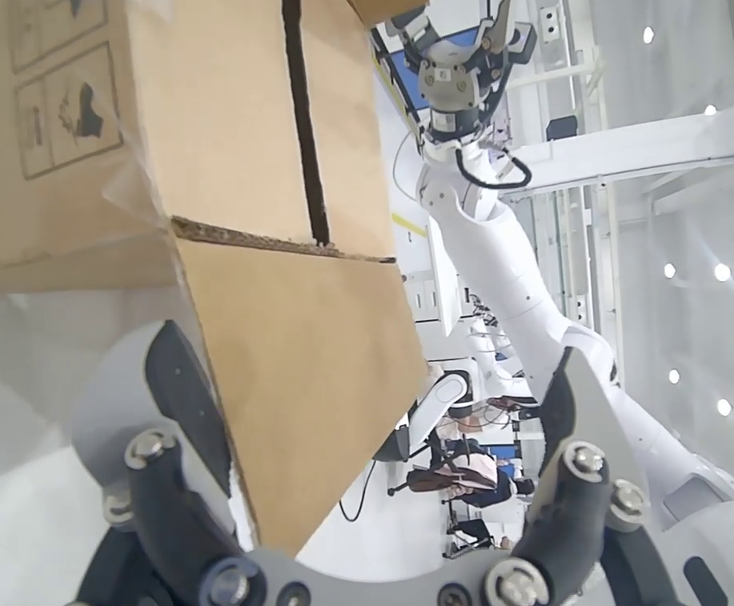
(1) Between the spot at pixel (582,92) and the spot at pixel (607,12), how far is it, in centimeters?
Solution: around 100.6 cm
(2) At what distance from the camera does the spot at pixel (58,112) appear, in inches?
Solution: around 5.0 in
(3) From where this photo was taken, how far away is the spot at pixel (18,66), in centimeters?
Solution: around 13.1 cm
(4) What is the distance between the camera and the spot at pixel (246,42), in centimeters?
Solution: around 17.8 cm
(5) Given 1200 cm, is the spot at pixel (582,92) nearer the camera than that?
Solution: yep
